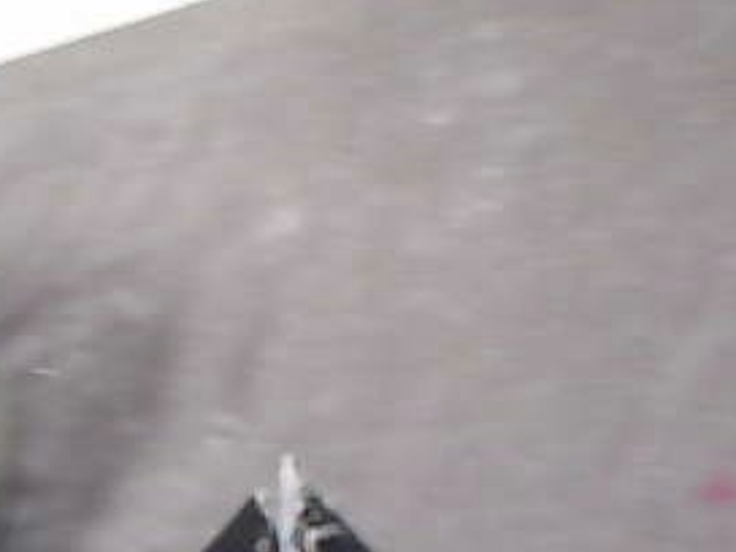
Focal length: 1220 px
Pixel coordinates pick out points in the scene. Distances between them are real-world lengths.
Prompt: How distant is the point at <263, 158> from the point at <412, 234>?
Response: Measured point to point, the point at <412, 234> and the point at <263, 158> are 13 cm apart.

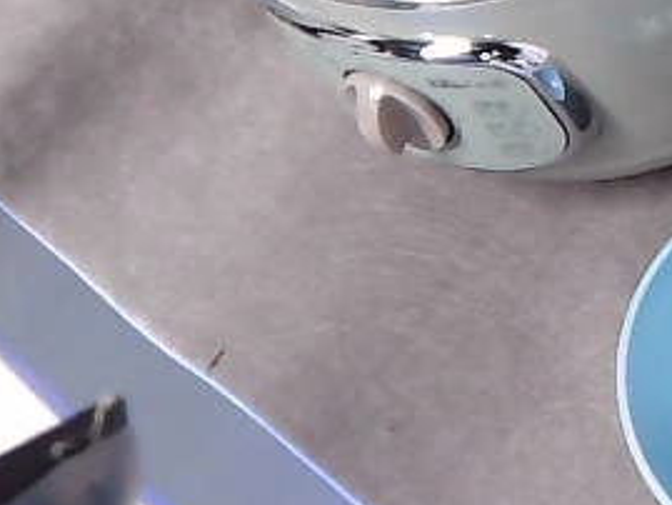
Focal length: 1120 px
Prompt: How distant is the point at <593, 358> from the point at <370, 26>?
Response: Measured point to point, the point at <370, 26> and the point at <593, 358> are 14 cm apart.

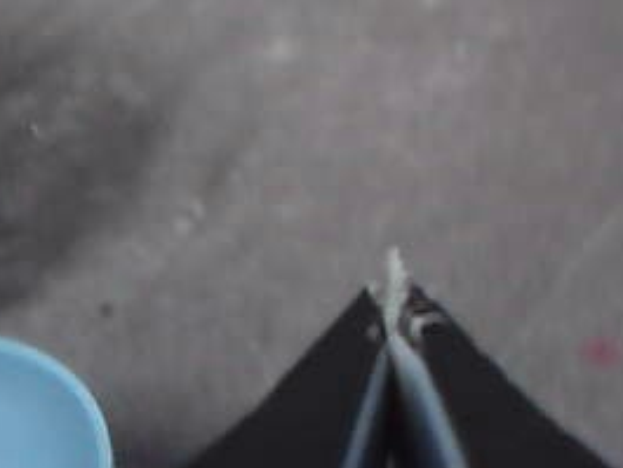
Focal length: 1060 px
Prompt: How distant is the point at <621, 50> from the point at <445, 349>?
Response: Measured point to point, the point at <445, 349> and the point at <621, 50> are 38 cm apart.

